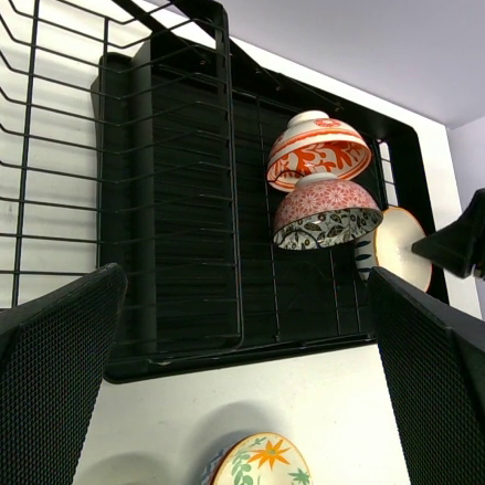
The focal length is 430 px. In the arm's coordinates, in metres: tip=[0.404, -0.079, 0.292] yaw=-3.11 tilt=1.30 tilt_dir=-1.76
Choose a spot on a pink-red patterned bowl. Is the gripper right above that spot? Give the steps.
Pink-red patterned bowl: pixel (310, 213)
Spot straight below the gripper: (45, 330)
Gap right in the picture ≈ 0.184 m
Gap up in the picture ≈ 0.111 m
Picture right, in the arm's axes = (cos(yaw), sin(yaw)) = (cos(-3.11), sin(-3.11)) = (-1.000, -0.032)
Picture up, in the arm's axes = (-sin(yaw), cos(yaw)) = (0.032, -1.000)
Move = gap right * picture right + gap up * picture up = 0.184 * (-1.000, -0.032) + 0.111 * (0.032, -1.000) = (-0.180, -0.117) m
New position = tip + move = (0.404, -0.079) + (-0.180, -0.117) = (0.224, -0.196) m
Distance to move = sqrt((-0.180)^2 + (-0.117)^2) = 0.215 m
Lined up (within 0.02 m)? 0.215 >= 0.02, so no
